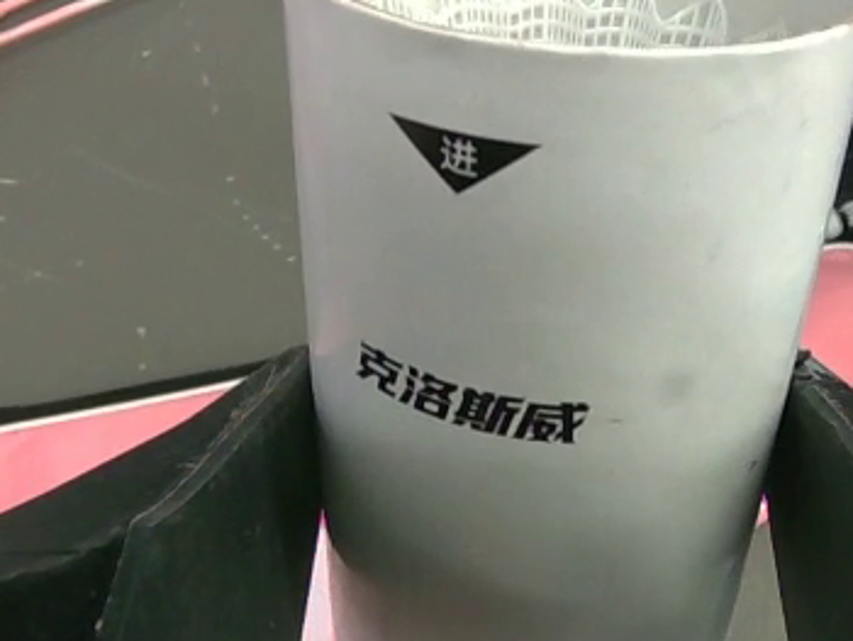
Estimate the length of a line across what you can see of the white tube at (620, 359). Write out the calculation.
Real size ≈ 5.7 cm
Edges: (313, 359), (793, 359)
Size in the image = 793 - 313 = 480 px
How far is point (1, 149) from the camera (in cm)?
51.7
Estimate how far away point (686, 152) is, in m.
0.085
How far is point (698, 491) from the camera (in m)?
0.108
